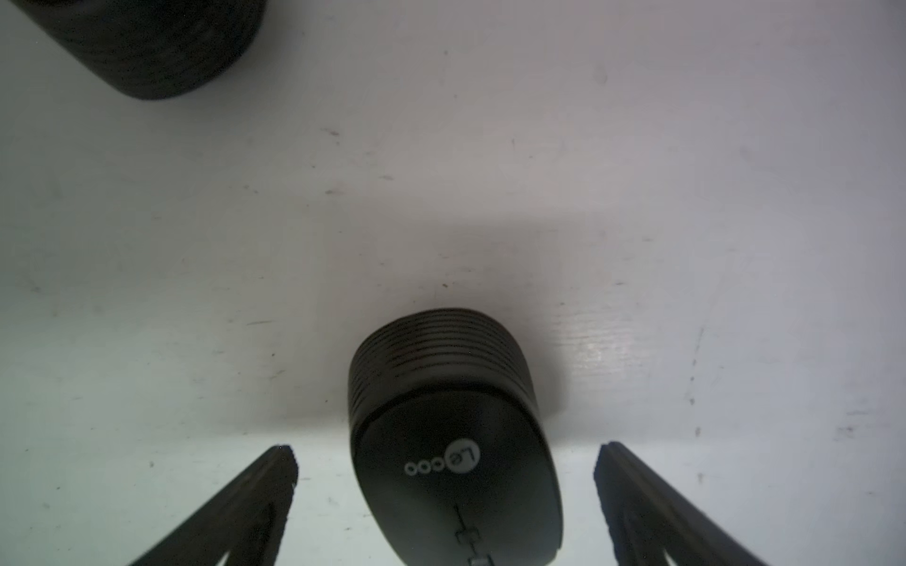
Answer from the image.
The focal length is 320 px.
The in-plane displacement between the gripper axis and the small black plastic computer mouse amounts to 0.1 cm right and 1.1 cm up.
